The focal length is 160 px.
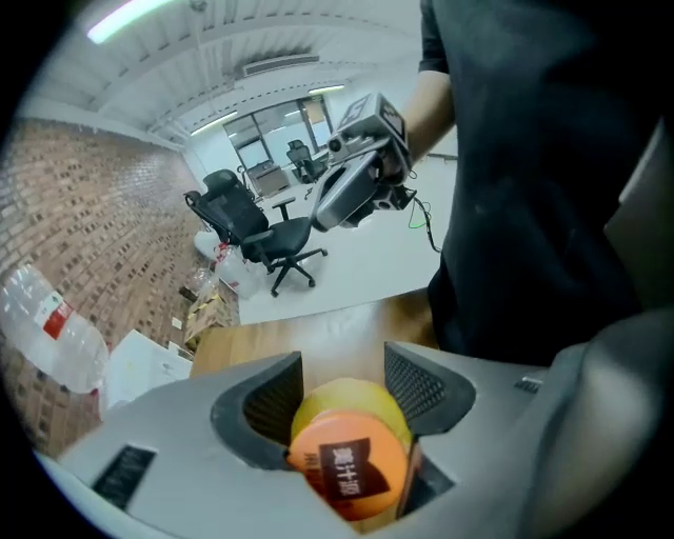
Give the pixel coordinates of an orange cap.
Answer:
(348,447)

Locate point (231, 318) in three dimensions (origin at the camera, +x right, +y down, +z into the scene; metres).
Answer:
(-0.975, 0.475, 1.226)

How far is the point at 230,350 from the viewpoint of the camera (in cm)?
29.8

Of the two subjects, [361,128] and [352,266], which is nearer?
[361,128]

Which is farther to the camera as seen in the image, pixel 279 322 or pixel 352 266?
pixel 352 266

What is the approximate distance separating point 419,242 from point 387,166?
152.2 centimetres

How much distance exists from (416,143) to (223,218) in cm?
132.9

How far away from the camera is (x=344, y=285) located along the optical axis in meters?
1.36

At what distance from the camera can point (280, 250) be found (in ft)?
3.69

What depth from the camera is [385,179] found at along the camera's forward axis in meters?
0.18

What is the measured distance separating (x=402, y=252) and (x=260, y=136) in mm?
4122

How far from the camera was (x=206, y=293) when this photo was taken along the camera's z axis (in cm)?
128.1

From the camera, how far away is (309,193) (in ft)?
10.54

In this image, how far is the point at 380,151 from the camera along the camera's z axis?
0.491ft

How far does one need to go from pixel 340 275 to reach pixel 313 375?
1.23 metres

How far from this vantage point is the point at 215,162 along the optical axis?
2.60 m

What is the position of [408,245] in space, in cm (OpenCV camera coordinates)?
(68.6, -20.1, 150.9)

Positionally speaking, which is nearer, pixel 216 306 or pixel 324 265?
pixel 216 306
